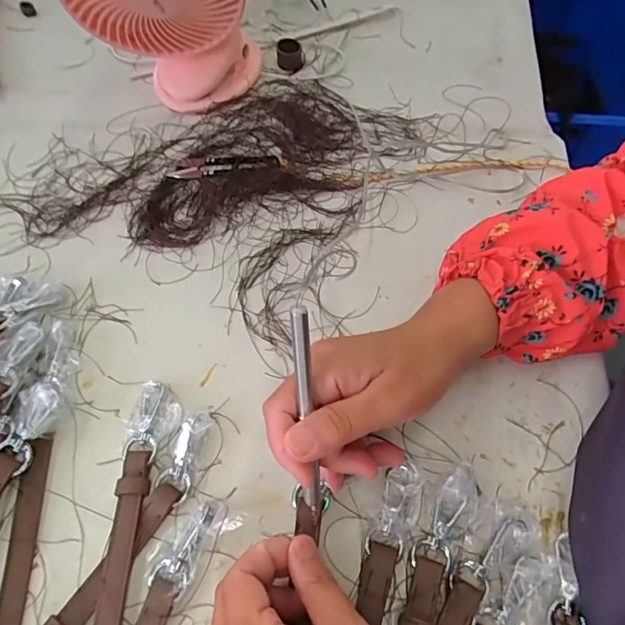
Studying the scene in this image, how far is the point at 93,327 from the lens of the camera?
1.183 ft

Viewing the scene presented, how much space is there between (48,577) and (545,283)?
0.345 metres

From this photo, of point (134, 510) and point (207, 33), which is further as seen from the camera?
point (207, 33)

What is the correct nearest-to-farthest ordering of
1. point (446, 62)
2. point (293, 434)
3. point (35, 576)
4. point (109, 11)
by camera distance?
point (293, 434), point (35, 576), point (109, 11), point (446, 62)

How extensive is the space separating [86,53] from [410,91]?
1.074ft

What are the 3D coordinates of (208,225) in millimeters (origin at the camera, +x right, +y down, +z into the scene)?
(-86, -72, 394)

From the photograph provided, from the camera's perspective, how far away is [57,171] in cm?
42.6

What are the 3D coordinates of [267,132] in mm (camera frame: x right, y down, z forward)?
(-42, -167, 442)

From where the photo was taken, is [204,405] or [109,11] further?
[109,11]

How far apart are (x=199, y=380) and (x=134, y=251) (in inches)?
4.95

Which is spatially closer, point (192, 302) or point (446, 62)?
point (192, 302)

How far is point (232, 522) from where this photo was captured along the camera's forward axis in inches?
11.21

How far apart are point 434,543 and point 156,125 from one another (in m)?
0.408

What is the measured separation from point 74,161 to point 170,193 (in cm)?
9.9

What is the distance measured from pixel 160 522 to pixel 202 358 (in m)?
0.112

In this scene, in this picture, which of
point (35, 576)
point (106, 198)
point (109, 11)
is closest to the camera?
point (35, 576)

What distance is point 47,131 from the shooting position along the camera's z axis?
1.448 feet

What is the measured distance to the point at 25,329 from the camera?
0.339 metres

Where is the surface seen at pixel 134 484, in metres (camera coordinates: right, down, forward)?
(-0.111, 0.107, 0.297)

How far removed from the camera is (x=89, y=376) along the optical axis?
1.121 ft

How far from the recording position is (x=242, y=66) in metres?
0.459

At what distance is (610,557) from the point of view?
0.242 m

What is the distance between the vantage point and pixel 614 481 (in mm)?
253
